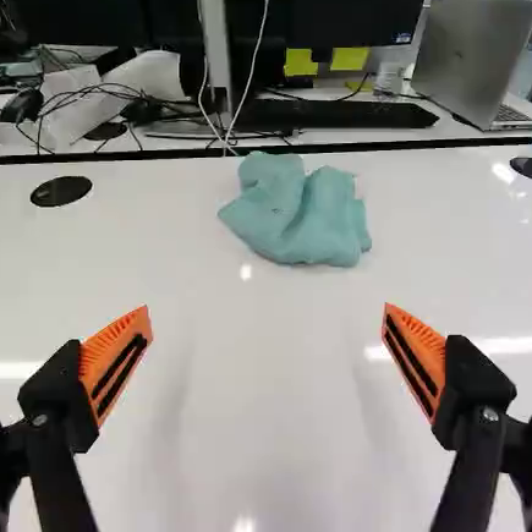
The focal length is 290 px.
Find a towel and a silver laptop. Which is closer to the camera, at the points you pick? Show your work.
Towel: pixel (302, 218), depth ≈ 37.8 cm
Silver laptop: pixel (481, 48), depth ≈ 58.5 cm
Compare the depths: 37.8 < 58.5
Answer: towel
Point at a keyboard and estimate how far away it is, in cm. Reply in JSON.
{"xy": [340, 114], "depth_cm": 63.4}
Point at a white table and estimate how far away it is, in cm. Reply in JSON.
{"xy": [231, 428], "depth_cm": 22.3}
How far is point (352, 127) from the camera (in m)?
0.639
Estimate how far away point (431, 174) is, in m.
0.510
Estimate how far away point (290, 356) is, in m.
0.266
